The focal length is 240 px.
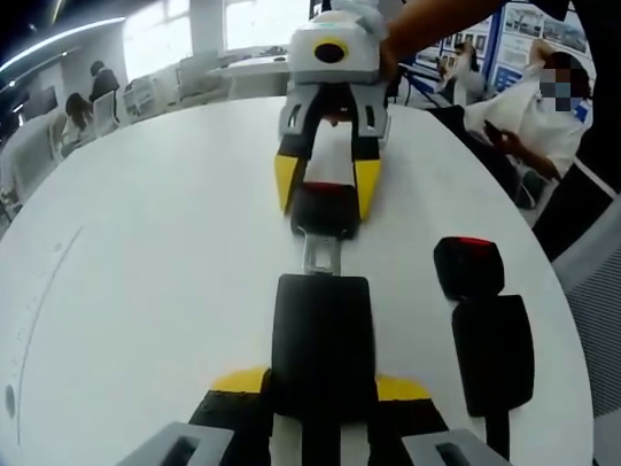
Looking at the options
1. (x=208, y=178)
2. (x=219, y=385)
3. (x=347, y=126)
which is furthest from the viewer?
(x=347, y=126)

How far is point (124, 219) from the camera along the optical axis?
0.215 m

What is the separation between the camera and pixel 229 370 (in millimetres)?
118

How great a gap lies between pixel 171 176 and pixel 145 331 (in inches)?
8.16

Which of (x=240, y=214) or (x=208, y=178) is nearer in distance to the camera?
(x=240, y=214)

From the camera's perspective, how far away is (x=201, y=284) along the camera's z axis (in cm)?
16.0

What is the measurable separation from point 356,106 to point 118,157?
44.2 cm

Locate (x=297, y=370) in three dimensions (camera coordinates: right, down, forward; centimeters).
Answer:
(-0.6, 6.0, 9.5)

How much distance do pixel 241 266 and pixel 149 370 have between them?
0.327ft

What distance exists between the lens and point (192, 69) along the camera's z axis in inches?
118.34

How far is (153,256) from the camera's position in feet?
0.583

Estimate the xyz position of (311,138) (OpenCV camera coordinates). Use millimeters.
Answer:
(1, -89, 215)

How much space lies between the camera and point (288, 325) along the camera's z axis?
0.356 feet

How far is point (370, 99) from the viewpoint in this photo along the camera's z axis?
0.195 meters

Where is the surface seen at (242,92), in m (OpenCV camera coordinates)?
(-0.669, -1.423, 2.080)

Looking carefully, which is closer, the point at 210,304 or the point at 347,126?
the point at 210,304

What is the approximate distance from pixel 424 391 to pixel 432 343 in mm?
64

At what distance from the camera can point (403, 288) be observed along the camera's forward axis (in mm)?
159

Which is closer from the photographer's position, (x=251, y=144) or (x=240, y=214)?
(x=240, y=214)

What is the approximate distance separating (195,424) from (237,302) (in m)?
0.099

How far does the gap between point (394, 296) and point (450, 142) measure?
0.357 meters

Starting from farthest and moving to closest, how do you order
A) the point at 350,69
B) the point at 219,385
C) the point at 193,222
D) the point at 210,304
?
the point at 193,222
the point at 350,69
the point at 210,304
the point at 219,385

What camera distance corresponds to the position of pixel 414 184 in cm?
25.5
